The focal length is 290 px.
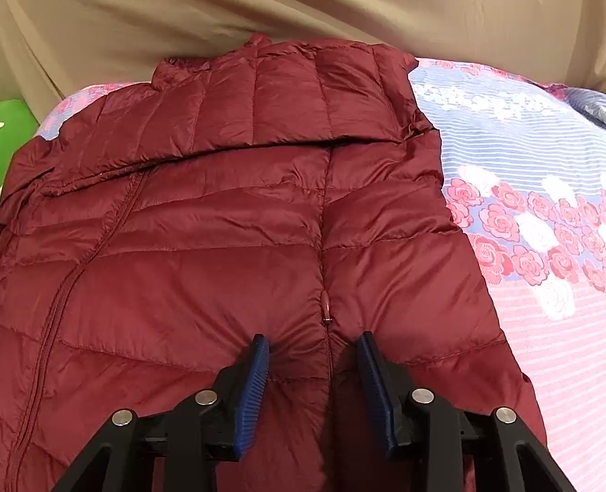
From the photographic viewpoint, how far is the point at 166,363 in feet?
0.348

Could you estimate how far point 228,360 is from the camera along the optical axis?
4.18 inches

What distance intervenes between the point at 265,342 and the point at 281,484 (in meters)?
0.055

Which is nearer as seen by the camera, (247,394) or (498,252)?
(247,394)

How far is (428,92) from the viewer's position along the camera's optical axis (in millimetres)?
265

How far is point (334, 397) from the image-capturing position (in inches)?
3.70

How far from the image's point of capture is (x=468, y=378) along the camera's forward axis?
0.289 ft

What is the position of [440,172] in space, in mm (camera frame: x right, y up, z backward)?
(98, 55, -185)

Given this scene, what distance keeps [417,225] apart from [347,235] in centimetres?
3.8

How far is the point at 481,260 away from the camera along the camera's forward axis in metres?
0.150

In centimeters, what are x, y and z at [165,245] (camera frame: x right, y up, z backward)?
(-8.2, 0.2, -15.8)

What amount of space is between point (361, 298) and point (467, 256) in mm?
63

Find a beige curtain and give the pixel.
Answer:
(310, 2)

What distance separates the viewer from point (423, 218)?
0.148m

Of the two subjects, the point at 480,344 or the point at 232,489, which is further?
the point at 480,344

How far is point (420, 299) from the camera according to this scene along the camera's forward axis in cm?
11.5

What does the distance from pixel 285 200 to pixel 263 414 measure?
12.3 centimetres
